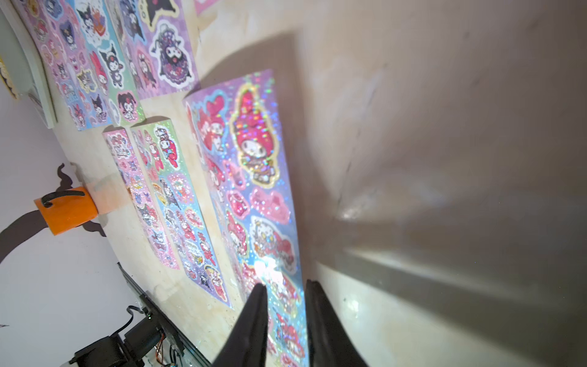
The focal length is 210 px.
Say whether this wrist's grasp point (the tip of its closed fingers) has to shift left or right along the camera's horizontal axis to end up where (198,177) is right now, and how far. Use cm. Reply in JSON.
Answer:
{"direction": "left", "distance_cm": 6.4}

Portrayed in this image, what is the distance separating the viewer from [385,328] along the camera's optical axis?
9.2 centimetres

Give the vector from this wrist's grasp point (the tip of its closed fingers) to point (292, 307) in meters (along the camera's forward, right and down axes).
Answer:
(0.015, 0.003, 0.015)

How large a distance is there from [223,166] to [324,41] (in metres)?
0.071

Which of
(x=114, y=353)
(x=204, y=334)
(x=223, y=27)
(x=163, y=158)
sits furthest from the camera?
(x=114, y=353)

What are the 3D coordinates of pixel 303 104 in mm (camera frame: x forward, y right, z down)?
(78, 6, -26)

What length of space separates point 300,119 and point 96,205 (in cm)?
64.3

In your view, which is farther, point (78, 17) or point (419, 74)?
point (78, 17)

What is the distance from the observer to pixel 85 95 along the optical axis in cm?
23.0

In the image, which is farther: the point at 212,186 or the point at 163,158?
the point at 163,158

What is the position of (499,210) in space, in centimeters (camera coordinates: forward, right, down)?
(5.4, 5.6, 0.8)

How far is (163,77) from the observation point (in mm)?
128

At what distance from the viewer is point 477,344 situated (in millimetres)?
69

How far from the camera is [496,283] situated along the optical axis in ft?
0.195

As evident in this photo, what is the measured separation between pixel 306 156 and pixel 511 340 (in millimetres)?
84

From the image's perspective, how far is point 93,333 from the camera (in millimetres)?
648

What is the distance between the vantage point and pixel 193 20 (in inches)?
3.80

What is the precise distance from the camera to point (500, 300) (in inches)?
2.38

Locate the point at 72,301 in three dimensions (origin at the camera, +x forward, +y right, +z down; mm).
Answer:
(607, -632, 345)

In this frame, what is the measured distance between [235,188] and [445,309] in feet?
0.319

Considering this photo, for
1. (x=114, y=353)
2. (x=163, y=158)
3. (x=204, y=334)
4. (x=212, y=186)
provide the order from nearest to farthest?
(x=212, y=186) < (x=163, y=158) < (x=204, y=334) < (x=114, y=353)

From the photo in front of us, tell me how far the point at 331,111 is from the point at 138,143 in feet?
0.660

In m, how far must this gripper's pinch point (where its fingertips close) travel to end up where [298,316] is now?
0.024

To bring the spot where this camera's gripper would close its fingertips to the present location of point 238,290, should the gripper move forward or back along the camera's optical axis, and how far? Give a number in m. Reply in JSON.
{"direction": "forward", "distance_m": 0.084}

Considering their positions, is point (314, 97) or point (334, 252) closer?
point (314, 97)

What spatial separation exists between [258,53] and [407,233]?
84mm

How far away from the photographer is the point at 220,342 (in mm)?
270
